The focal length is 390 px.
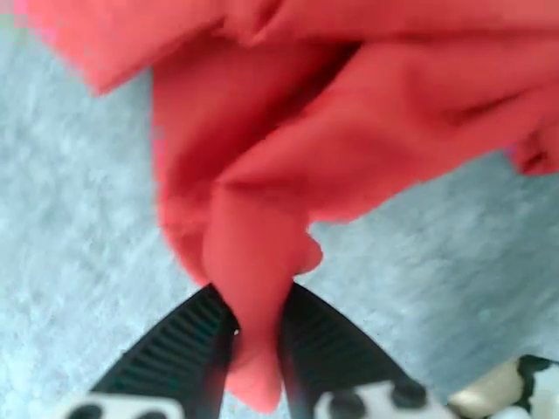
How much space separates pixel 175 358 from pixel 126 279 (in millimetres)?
84

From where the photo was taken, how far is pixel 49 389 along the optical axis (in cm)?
18.7

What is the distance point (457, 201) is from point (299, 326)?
0.085 metres

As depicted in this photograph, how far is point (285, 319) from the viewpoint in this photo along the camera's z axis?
0.109m

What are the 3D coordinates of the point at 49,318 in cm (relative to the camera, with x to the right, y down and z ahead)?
(-9.9, 4.7, 17.2)

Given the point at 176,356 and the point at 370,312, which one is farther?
the point at 370,312

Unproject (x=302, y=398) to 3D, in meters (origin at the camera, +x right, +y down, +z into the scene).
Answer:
(0.005, 0.040, 0.083)

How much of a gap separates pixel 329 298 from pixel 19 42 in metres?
0.147

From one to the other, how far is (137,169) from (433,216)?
0.114 m

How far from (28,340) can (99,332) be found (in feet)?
0.110

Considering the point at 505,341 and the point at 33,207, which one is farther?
the point at 505,341

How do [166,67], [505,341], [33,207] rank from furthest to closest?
1. [505,341]
2. [33,207]
3. [166,67]

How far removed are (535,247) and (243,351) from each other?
0.123 m

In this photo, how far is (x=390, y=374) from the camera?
0.275 feet

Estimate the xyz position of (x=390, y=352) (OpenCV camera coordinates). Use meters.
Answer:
(0.050, 0.063, 0.176)

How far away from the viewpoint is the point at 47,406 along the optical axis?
191mm

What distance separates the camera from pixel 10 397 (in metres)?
0.190

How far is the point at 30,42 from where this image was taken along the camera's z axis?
13.1 cm

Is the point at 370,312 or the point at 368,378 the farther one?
the point at 370,312

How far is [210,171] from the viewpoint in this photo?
133 millimetres

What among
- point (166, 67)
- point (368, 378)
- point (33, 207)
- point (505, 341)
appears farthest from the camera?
point (505, 341)

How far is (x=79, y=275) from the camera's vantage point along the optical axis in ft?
0.538

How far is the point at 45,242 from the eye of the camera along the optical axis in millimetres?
158
